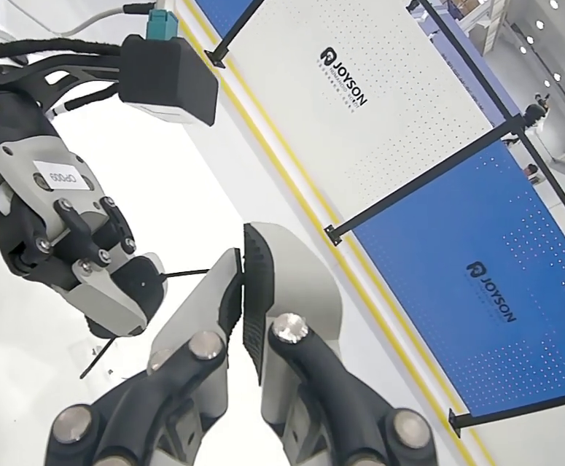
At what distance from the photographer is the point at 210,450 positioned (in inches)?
15.12

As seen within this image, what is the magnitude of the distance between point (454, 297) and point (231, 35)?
2018 mm

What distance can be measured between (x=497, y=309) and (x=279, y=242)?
225.7cm

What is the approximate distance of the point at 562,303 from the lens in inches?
72.88

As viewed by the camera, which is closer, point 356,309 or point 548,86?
point 356,309

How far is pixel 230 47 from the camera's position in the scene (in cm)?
213.9

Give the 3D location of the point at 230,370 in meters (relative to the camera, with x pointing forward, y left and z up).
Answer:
(0.460, 0.072, -0.186)

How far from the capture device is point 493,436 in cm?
224.2

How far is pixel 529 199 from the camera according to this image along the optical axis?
177.1cm

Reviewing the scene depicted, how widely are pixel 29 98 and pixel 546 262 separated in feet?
7.199

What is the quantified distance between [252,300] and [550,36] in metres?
8.933

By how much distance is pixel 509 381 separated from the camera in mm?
2094

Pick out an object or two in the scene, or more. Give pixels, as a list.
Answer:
- short strand (192, 273)

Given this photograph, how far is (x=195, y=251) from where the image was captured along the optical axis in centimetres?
51.6

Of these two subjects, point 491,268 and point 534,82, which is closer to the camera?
point 491,268

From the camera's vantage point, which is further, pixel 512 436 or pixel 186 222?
pixel 512 436

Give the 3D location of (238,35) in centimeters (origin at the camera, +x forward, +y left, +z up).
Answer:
(209.1, 28.2, 116.4)

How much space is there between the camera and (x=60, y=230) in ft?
0.569
